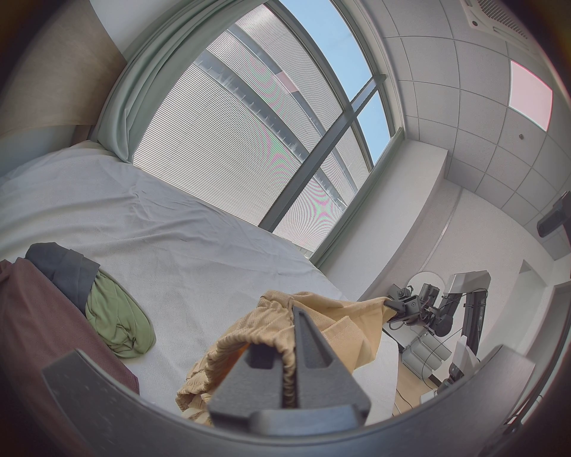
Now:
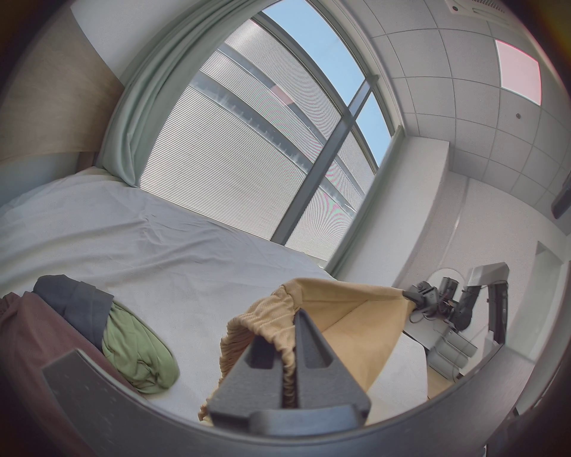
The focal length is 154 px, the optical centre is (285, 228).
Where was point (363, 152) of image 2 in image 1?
[361, 149]
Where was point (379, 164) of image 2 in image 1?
[375, 163]
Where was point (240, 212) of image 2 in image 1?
[231, 196]
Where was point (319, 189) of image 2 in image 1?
[313, 180]
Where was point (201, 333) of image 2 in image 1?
[180, 306]
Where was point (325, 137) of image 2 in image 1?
[325, 129]
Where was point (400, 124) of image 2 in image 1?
[401, 126]
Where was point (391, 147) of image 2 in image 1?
[389, 147]
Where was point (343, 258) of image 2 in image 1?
[329, 250]
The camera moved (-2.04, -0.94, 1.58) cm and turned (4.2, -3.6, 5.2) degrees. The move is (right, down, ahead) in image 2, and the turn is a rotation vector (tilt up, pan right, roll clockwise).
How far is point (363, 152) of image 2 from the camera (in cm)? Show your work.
In image 1: (361, 149)
Lens distortion: too large to triangulate
Depth by eye ≈ 185.3 cm
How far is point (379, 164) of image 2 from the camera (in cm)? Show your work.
In image 1: (375, 163)
Lens distortion: too large to triangulate
Depth by eye ≈ 211.1 cm
